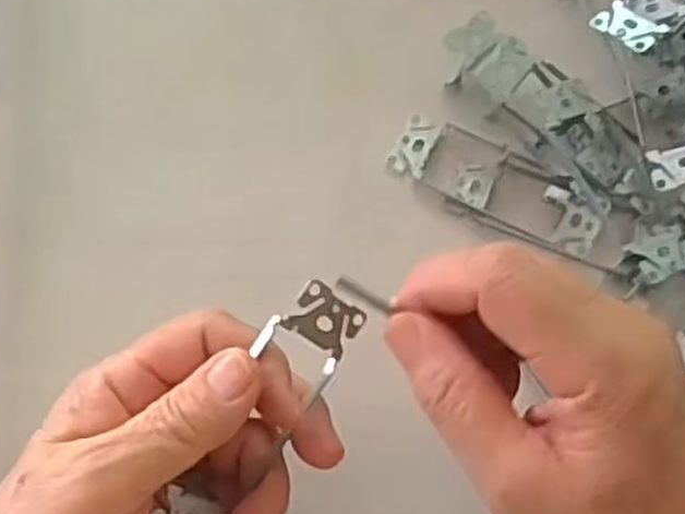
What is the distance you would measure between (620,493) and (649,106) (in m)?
0.24

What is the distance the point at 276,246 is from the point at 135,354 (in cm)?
12.3

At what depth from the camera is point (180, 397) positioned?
276 mm

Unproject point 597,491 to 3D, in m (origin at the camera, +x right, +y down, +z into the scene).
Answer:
(0.075, 0.069, 0.258)

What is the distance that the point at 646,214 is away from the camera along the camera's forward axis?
1.349 feet

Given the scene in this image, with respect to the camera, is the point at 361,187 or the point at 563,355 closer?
the point at 563,355

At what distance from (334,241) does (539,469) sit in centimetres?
17.0

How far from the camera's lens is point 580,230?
1.332 feet

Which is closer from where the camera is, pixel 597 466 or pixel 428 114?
pixel 597 466

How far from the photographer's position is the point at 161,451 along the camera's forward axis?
0.885 feet

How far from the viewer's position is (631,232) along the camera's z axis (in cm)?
40.7

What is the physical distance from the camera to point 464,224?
411 millimetres

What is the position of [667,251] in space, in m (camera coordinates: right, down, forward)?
(0.146, -0.003, 0.392)

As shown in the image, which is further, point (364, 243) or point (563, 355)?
point (364, 243)

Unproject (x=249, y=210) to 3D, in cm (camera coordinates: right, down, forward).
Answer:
(-4.6, -2.3, 40.9)

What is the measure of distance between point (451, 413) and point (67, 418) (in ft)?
0.42

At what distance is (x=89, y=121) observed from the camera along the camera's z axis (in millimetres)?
409

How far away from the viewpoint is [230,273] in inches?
15.78

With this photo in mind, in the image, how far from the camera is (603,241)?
0.40 m

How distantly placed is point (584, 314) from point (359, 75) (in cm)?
21.3

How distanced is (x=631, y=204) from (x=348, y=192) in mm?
135
